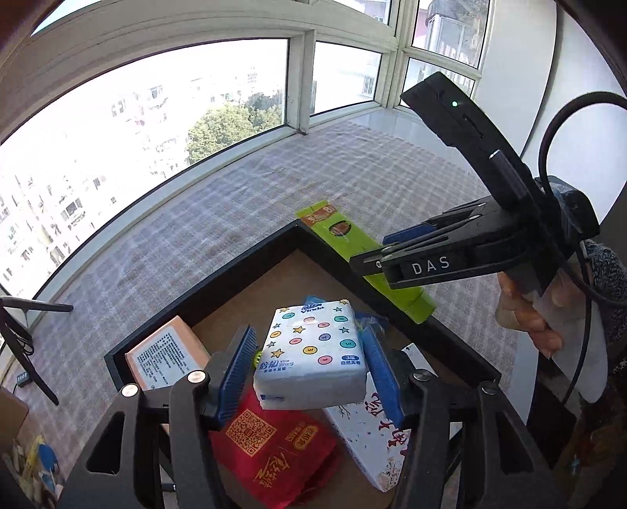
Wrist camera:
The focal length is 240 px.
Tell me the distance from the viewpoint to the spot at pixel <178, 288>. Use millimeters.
307 mm
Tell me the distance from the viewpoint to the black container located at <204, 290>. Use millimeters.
263 mm
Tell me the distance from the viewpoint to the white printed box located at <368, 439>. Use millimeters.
176 mm
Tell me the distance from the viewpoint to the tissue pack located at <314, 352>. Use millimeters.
107 mm
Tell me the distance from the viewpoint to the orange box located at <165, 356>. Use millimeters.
199 mm
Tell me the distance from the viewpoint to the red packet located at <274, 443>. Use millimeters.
165 mm
